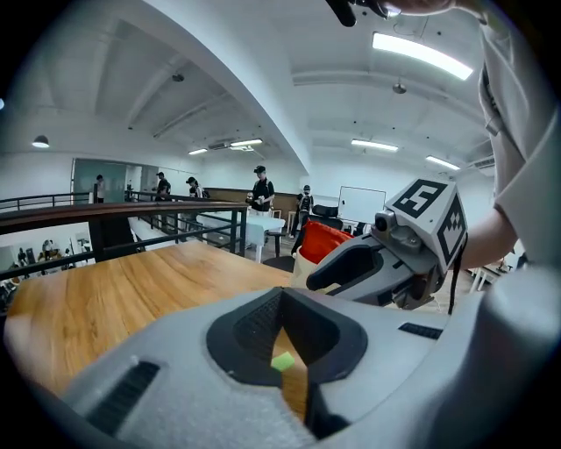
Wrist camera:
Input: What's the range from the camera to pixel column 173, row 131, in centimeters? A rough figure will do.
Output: 359 centimeters
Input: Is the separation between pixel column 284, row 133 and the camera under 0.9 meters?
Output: no
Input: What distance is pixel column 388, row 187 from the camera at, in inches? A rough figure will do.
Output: 149 inches
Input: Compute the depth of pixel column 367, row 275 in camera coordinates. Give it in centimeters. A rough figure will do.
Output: 12 centimeters
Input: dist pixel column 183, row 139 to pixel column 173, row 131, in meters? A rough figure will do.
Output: 0.76 meters
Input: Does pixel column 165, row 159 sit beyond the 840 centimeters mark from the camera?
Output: no
